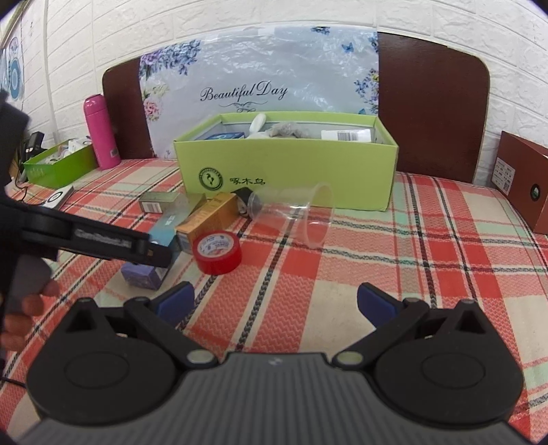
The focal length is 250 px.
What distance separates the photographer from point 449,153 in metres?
0.36

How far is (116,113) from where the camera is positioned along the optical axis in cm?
51.7

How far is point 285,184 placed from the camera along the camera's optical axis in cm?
30.7

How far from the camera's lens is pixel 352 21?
1.029ft

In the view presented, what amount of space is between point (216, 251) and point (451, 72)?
0.45 metres

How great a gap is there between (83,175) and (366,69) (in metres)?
0.67

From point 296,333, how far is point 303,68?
390mm

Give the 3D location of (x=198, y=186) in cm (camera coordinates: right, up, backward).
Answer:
(-10.5, 5.0, -33.8)

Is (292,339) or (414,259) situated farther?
(414,259)

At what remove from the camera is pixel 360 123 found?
382mm

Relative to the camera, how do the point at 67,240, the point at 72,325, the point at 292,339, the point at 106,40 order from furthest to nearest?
the point at 106,40
the point at 292,339
the point at 67,240
the point at 72,325

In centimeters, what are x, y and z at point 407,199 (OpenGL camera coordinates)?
(18.5, 3.3, -32.1)

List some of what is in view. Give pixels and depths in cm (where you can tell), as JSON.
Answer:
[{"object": "red tape roll", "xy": [218, 252], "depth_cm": 23.3}, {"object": "pink bottle", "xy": [101, 132], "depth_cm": 49.0}, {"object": "brown box", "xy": [524, 192]}, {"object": "gold box", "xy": [209, 219], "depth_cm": 26.2}, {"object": "green tray", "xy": [60, 164], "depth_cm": 43.5}, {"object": "green open box", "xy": [291, 178], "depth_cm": 30.0}]

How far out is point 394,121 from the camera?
1.217 feet

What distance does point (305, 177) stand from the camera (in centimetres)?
29.5

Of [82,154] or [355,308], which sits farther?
[82,154]

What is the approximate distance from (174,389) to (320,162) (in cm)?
26.8

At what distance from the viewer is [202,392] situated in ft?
0.14
